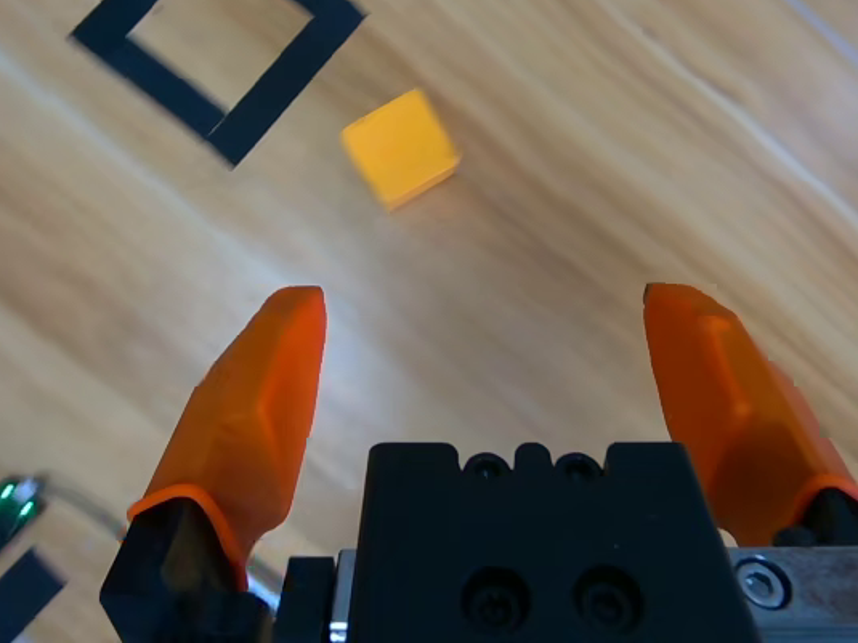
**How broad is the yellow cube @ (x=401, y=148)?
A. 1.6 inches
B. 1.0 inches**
A.

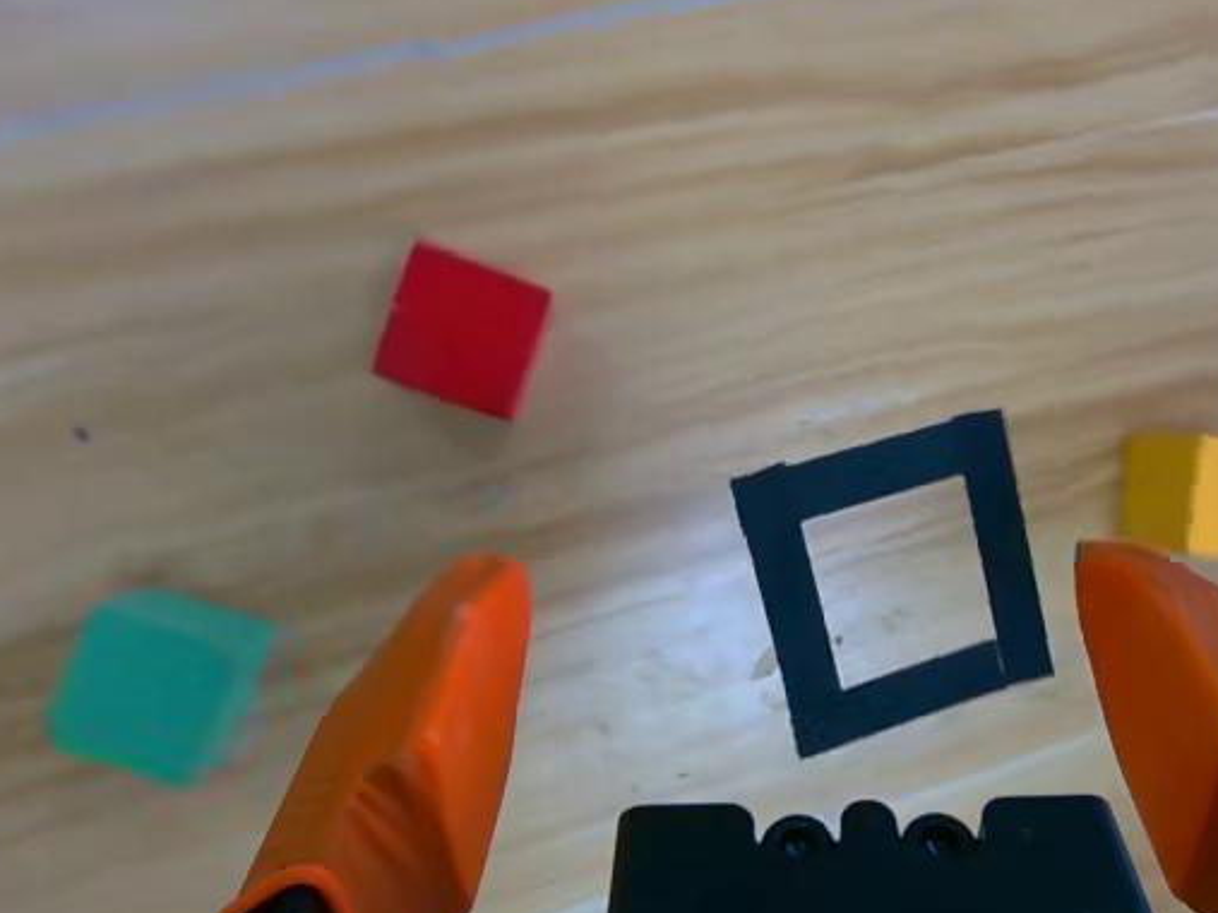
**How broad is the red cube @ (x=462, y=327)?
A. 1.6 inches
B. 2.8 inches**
A.

